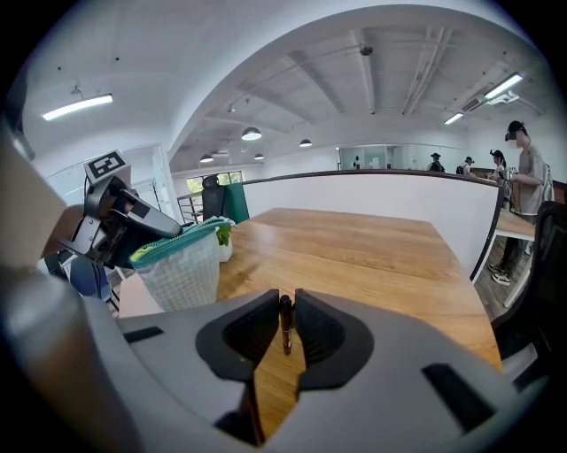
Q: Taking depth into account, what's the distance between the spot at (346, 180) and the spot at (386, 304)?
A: approximately 2.1 ft
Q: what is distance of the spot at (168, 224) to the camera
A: approximately 0.5 ft
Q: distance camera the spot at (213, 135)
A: approximately 13.2 ft
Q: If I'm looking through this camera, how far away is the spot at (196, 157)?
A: approximately 13.7 ft
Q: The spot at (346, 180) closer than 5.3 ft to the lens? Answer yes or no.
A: yes
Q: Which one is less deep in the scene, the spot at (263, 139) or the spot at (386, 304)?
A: the spot at (386, 304)
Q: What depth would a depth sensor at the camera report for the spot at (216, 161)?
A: approximately 15.3 ft
